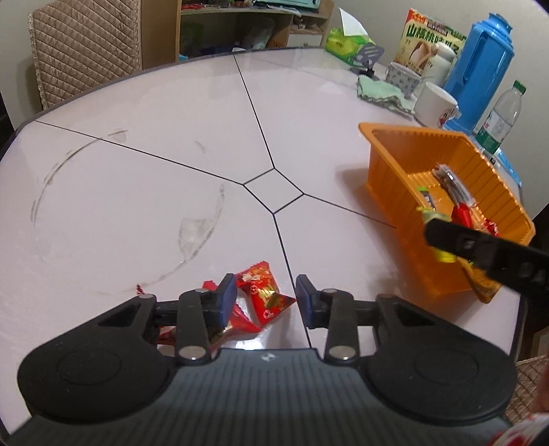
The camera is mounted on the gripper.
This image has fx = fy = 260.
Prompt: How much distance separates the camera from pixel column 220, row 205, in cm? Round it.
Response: It's about 23 centimetres away.

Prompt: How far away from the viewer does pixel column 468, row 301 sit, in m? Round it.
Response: That's 0.21 metres.

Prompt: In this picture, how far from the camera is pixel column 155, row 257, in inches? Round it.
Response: Somewhere near 8 inches.

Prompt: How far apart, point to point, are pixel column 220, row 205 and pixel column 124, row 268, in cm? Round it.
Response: The distance is about 10 centimetres.

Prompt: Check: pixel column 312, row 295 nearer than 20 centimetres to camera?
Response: Yes

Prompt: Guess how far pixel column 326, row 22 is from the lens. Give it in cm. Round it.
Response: About 111 centimetres from the camera.

